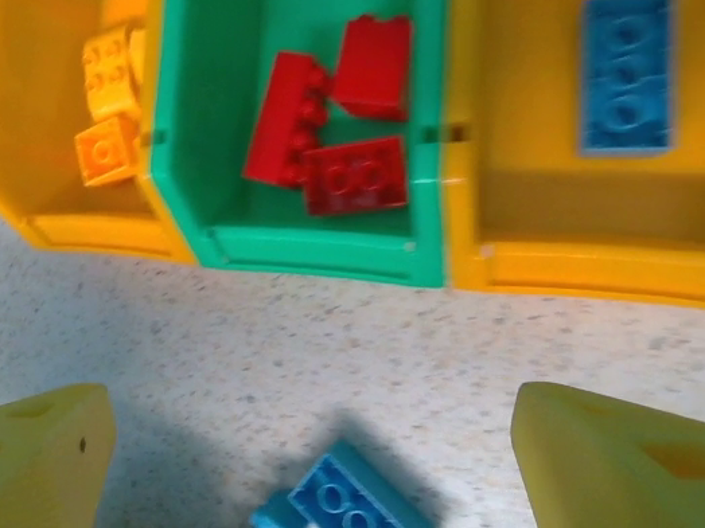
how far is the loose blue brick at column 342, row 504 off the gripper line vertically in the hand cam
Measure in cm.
down 16 cm

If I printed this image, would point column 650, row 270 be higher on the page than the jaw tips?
yes

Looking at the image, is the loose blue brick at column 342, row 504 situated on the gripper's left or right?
right

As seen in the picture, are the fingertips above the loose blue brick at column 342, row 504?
yes

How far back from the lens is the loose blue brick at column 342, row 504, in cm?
24 cm

